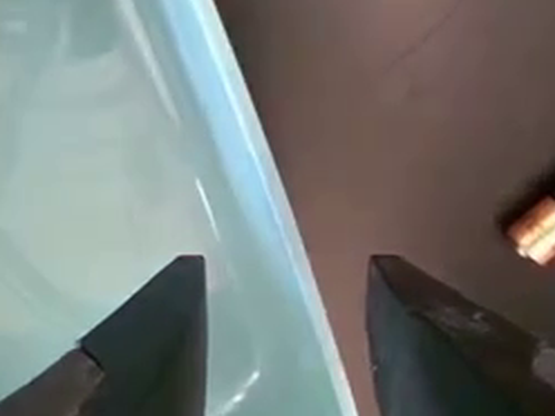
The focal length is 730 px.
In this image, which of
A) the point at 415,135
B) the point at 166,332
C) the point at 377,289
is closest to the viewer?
the point at 166,332

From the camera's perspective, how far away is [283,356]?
0.214 metres

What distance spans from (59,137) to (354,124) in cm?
7.7

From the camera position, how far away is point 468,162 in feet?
0.669

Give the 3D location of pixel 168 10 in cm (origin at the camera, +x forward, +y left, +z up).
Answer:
(16.6, 2.6, 4.6)

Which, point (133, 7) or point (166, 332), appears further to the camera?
point (133, 7)

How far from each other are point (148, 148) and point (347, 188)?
0.056m

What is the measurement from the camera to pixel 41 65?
17.1cm

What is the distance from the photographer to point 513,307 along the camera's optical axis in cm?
22.9

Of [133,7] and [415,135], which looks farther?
[415,135]

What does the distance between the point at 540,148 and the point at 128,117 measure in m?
0.112

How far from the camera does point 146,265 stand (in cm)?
20.0

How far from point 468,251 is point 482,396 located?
15.1 centimetres

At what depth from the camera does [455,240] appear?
0.706 ft

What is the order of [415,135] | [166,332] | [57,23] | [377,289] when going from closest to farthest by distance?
1. [166,332]
2. [377,289]
3. [57,23]
4. [415,135]

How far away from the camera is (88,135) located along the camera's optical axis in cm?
18.1

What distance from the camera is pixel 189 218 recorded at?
19.6cm

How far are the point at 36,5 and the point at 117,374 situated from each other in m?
0.122

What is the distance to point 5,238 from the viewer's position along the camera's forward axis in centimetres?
19.0

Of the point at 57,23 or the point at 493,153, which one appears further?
the point at 493,153

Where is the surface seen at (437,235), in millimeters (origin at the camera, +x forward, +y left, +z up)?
(213, -45, -8)

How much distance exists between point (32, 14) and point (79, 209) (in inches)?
2.06

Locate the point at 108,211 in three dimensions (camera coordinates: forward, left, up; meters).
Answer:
(0.191, 0.045, -0.001)
